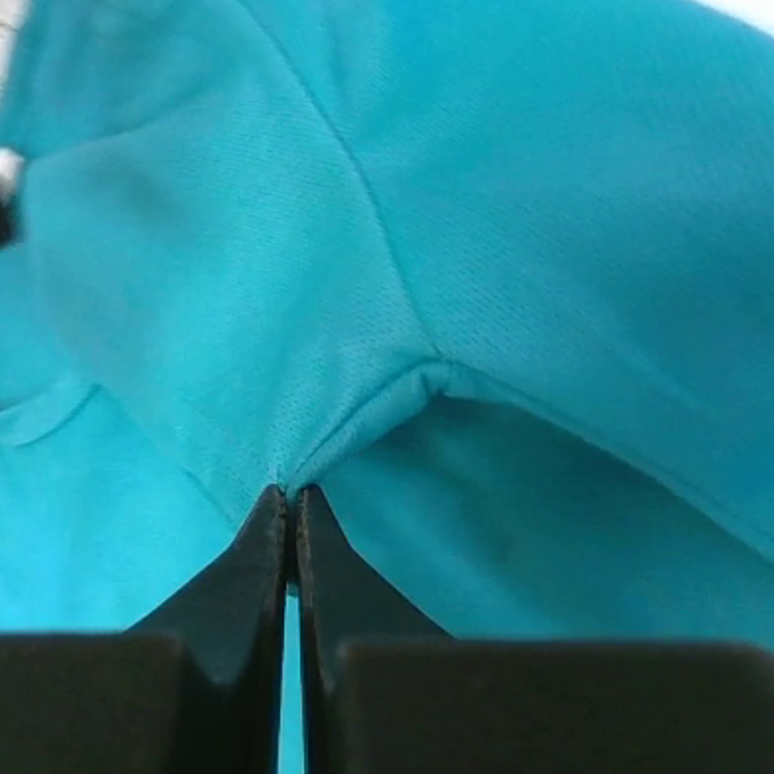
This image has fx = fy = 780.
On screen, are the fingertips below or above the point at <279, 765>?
above
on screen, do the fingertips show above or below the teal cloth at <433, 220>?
below
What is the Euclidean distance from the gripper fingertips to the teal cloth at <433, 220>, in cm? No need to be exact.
7cm
